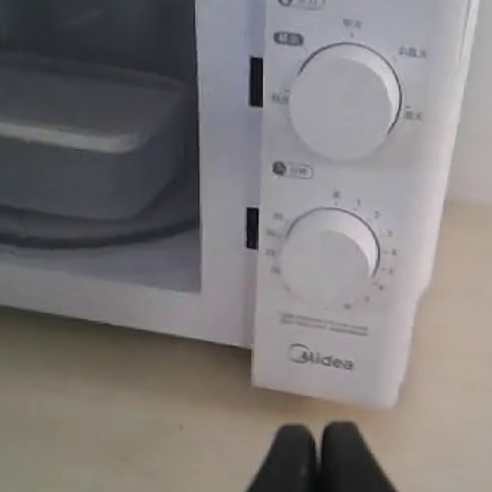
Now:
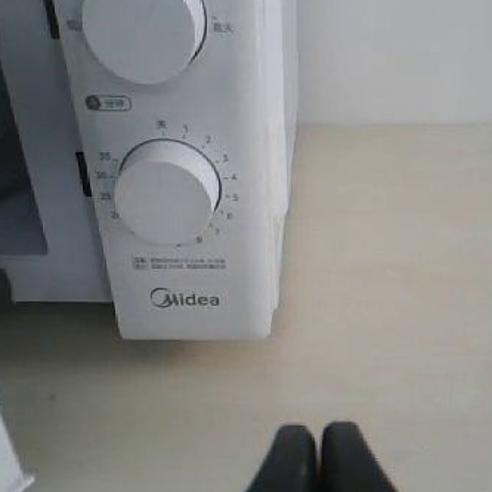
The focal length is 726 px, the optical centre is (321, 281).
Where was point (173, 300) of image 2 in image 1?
[309, 358]
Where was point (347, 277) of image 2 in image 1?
[473, 361]
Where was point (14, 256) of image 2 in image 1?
[168, 290]
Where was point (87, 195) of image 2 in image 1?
[251, 248]
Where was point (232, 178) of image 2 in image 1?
[392, 252]
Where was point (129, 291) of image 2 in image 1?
[269, 342]
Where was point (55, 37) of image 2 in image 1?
[256, 106]
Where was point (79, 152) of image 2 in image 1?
[251, 208]
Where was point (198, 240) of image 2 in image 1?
[347, 306]
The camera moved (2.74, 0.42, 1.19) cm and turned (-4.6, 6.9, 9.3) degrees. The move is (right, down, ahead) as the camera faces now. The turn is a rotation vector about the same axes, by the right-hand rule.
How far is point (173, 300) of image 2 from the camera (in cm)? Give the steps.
Match in image 1: (309, 358)
Lens distortion: small
Without the rotation = (309, 358) rotated by (4.6, -6.9, -9.3) degrees = (230, 308)
Parallax in x = 230 - 173 = 57 px
Pixels from centre = 230 - 321 = -91 px
Depth = (focal length * move right - pixels from centre * move ahead) / parallax = (726 * 2.74 - (-91) * 1.19) / 57 = (1989.24 - (-108.29)) / 57 = 2097.53 / 57 = 36.8 cm
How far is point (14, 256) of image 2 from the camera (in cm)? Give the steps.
Match in image 1: (168, 290)
Lens distortion: small
Without the rotation = (168, 290) rotated by (4.6, -6.9, -9.3) degrees = (73, 264)
Parallax in x = 73 - 14 = 59 px
Pixels from centre = 73 - 321 = -248 px
Depth = (focal length * move right - pixels from centre * move ahead) / parallax = (726 * 2.74 - (-248) * 1.19) / 59 = (1989.24 - (-295.12)) / 59 = 2284.36 / 59 = 38.7 cm
